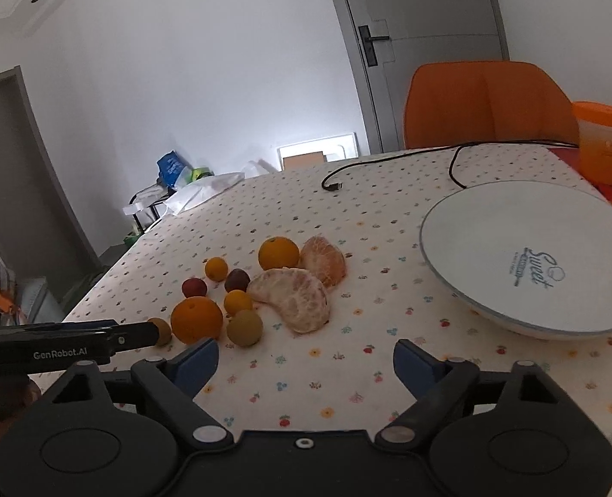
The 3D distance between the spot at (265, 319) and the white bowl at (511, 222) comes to 24.0 cm.
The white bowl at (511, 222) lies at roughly 25.7 cm from the camera.
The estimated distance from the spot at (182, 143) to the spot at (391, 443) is 216.0 cm.
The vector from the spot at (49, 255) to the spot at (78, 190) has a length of 62.0 cm.
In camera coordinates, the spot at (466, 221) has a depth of 26.0 cm.
